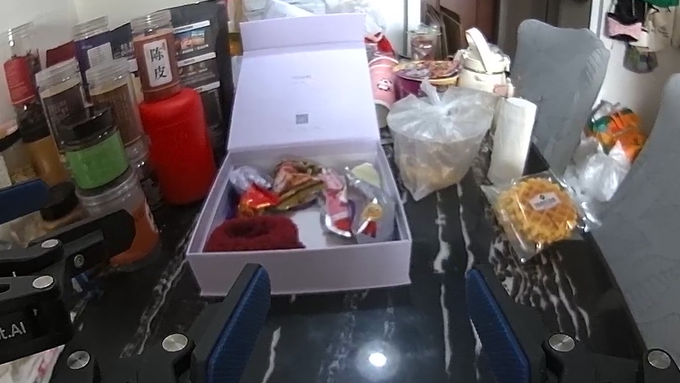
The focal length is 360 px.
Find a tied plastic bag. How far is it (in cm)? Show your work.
Location: (439, 133)
Opposite edges: (392, 134), (477, 151)
Apparent span = sqrt((477 - 392)^2 + (151 - 134)^2) = 87 px
Real span: about 12.0 cm
Distance from the camera = focal length * real span / apparent span = 360 * 12.0 / 87 = 49.7 cm
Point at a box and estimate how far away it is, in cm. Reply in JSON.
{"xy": [303, 101], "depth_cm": 54.8}
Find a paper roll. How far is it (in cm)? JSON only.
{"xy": [517, 112], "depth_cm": 45.3}
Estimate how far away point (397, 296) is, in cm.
34.8
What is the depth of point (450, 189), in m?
0.510
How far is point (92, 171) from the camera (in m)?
0.303
